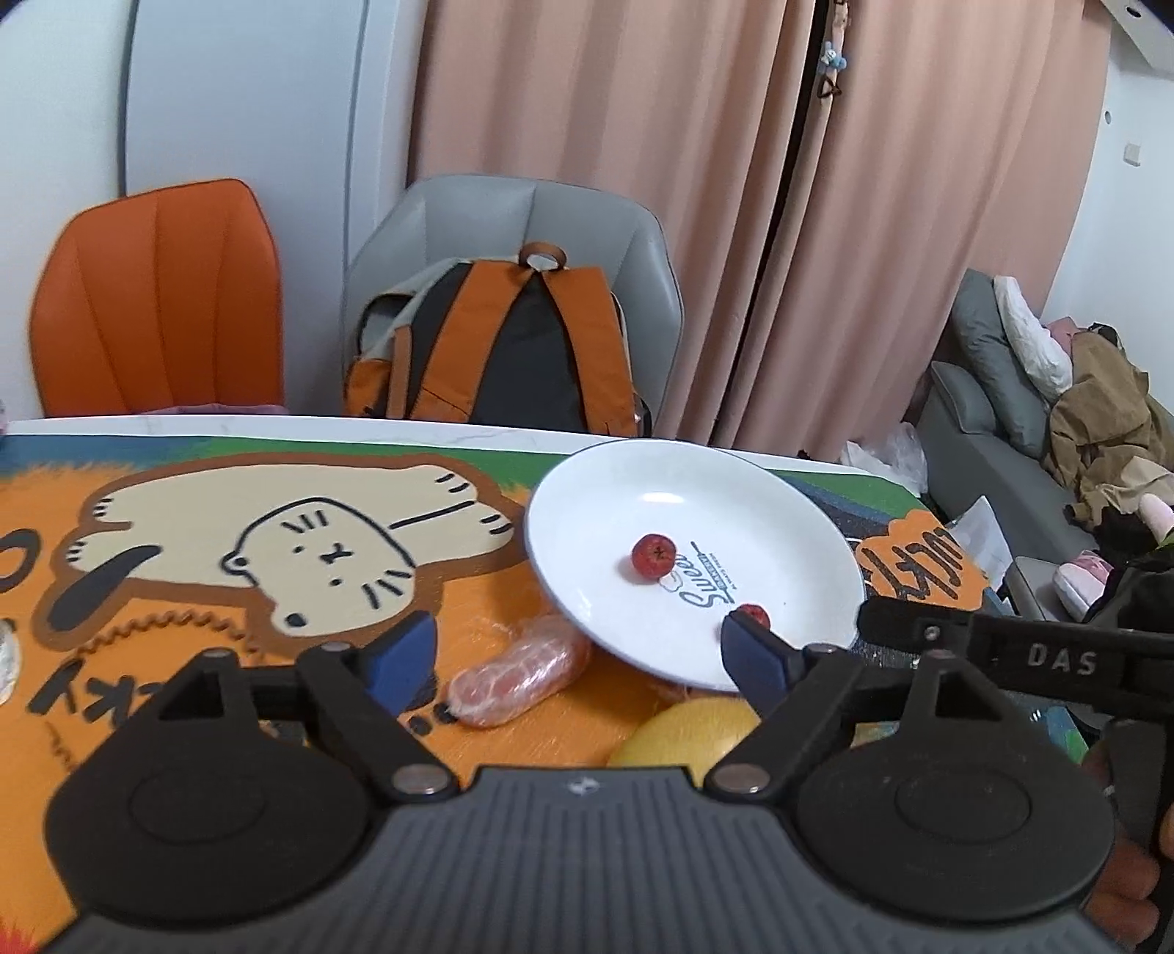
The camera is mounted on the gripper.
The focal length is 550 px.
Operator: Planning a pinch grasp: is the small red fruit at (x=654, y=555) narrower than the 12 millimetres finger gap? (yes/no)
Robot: no
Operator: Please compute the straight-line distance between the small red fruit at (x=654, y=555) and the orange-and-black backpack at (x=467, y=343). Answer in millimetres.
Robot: They're about 414 millimetres apart.
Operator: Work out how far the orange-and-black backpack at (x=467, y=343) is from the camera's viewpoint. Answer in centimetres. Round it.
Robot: Looks like 62 centimetres.
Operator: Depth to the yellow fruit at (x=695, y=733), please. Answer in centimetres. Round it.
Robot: Roughly 19 centimetres.
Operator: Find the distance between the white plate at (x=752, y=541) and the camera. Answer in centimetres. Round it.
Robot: Around 36 centimetres.
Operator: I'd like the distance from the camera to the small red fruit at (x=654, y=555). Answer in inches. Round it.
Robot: Estimated at 12 inches.
